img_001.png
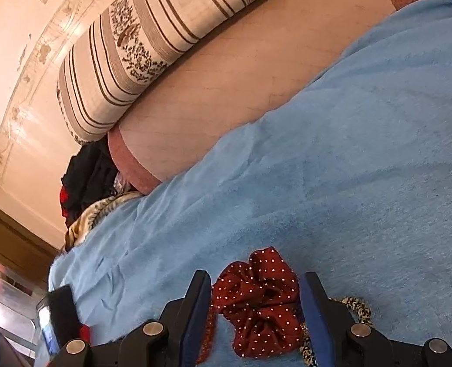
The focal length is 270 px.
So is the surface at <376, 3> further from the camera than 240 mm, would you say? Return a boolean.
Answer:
true
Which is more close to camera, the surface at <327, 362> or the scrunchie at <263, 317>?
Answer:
surface at <327, 362>
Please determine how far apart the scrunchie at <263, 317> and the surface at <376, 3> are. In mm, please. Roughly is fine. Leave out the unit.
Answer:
521
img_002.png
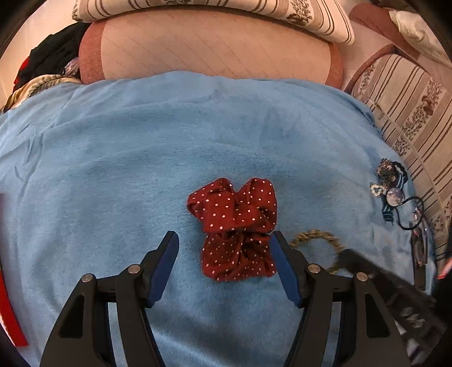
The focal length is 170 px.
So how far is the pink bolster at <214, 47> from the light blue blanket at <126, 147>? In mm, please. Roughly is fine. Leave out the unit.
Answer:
310
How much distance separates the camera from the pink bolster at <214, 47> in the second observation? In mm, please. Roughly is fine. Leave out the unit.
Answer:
297
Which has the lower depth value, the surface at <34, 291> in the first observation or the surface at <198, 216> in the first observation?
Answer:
surface at <198, 216> in the first observation
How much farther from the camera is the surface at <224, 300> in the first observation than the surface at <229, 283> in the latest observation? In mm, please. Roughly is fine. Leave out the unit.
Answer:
66
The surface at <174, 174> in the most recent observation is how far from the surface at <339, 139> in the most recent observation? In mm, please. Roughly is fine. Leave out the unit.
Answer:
296
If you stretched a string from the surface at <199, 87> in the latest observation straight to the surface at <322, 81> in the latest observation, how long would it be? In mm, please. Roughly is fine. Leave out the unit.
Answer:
388
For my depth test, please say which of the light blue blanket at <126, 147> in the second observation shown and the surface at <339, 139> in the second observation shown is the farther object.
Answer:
surface at <339, 139> in the second observation shown
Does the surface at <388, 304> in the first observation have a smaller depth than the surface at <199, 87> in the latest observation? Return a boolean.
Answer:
true
